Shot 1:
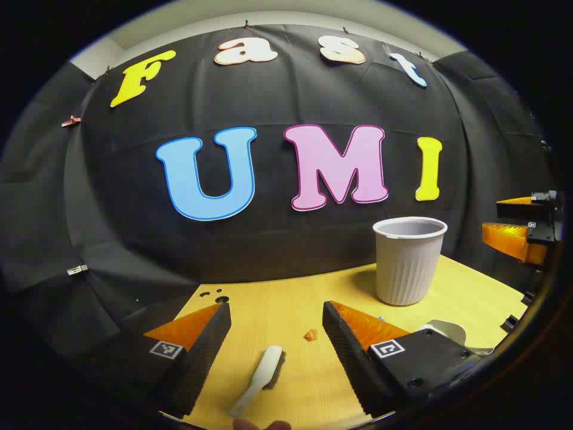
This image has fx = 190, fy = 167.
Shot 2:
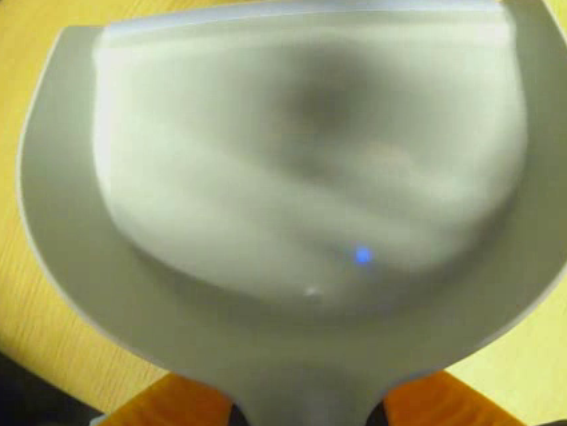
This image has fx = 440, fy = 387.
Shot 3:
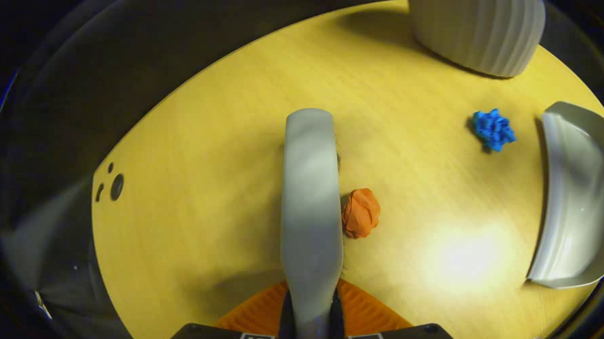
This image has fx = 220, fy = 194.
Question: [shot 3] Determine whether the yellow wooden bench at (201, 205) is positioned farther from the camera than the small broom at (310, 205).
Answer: yep

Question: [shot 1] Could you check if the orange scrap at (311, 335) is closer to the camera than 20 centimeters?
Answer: nope

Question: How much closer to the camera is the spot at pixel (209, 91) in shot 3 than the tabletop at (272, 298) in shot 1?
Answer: 30.5 centimeters

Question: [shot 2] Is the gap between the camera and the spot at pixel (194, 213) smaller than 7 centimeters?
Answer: nope

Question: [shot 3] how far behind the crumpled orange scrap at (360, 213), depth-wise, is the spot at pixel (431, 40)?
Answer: approx. 4.1 centimeters

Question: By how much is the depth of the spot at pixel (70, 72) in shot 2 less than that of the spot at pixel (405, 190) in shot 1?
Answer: 46.5 centimeters

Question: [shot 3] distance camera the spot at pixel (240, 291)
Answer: approx. 15.8 centimeters

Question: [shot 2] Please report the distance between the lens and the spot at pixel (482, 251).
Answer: approx. 14.6 centimeters

